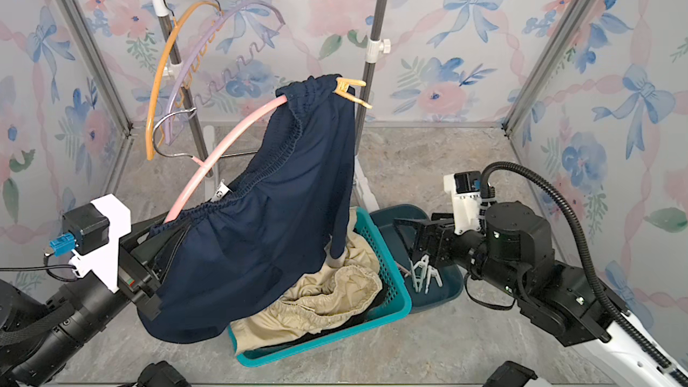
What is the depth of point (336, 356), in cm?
82.2
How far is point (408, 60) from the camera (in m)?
1.101
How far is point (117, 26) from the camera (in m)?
1.015
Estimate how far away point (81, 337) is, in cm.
37.9
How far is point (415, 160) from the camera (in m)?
1.158
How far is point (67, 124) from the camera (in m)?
0.977
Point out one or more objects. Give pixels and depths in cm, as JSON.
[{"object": "black shorts", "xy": [380, 301], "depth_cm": 81.5}, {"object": "silver aluminium corner post", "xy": [80, 20], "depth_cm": 97.3}]
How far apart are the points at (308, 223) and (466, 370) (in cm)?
43.0
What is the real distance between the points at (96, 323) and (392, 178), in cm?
86.2
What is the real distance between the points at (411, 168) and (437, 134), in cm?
16.6
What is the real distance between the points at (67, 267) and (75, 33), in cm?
82.4
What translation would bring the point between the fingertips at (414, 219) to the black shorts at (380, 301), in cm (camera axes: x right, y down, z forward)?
-3.4, 18.1, 11.7
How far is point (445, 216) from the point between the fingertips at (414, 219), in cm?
5.3
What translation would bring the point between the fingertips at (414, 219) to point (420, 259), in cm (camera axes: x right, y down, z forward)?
-1.5, 5.0, -7.8
